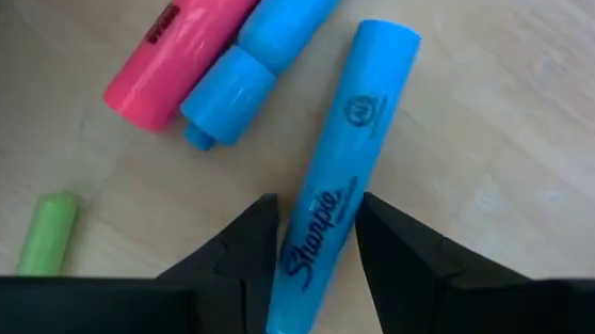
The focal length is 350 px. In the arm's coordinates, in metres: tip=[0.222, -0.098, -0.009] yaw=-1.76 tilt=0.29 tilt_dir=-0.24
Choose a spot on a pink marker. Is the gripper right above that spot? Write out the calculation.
Pink marker: at (198, 33)
Where the gripper would land: (313, 207)
Offset right in the image ≈ -0.032 m
Offset up in the image ≈ 0.050 m
Image right, in the arm's axes = (cos(yaw), sin(yaw)) = (cos(-1.76), sin(-1.76)) = (-0.188, -0.982)
Image up, in the arm's axes = (-sin(yaw), cos(yaw)) = (0.982, -0.188)
Move = offset right × image right + offset up × image up = -0.032 × (-0.188, -0.982) + 0.050 × (0.982, -0.188) = (0.055, 0.022) m
Target = tip + move = (0.222, -0.098) + (0.055, 0.022) = (0.277, -0.076) m
Distance to move = √(0.055² + 0.022²) = 0.059 m
Lined up (within 0.02 m)? 0.059 ≥ 0.02, so no
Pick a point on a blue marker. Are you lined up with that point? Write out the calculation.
Blue marker: at (348, 157)
Where the gripper would land: (313, 207)
Offset right in the image ≈ 0.007 m
Offset up in the image ≈ 0.018 m
Image right, in the arm's axes = (cos(yaw), sin(yaw)) = (cos(-1.76), sin(-1.76)) = (-0.188, -0.982)
Image up, in the arm's axes = (-sin(yaw), cos(yaw)) = (0.982, -0.188)
Move = offset right × image right + offset up × image up = 0.007 × (-0.188, -0.982) + 0.018 × (0.982, -0.188) = (0.016, -0.010) m
Target = tip + move = (0.222, -0.098) + (0.016, -0.010) = (0.238, -0.108) m
Distance to move = √(0.016² + (-0.010)²) = 0.019 m
Lined up (within 0.02 m)? 0.019 < 0.02, so yes
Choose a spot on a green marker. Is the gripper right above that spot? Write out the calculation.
Green marker: at (47, 234)
Where the gripper would land: (313, 207)
Offset right in the image ≈ -0.080 m
Offset up in the image ≈ -0.006 m
Image right, in the arm's axes = (cos(yaw), sin(yaw)) = (cos(-1.76), sin(-1.76)) = (-0.188, -0.982)
Image up, in the arm's axes = (-sin(yaw), cos(yaw)) = (0.982, -0.188)
Move = offset right × image right + offset up × image up = -0.080 × (-0.188, -0.982) + (-0.006) × (0.982, -0.188) = (0.009, 0.080) m
Target = tip + move = (0.222, -0.098) + (0.009, 0.080) = (0.231, -0.018) m
Distance to move = √(0.009² + 0.080²) = 0.081 m
Lined up (within 0.02 m)? 0.081 ≥ 0.02, so no
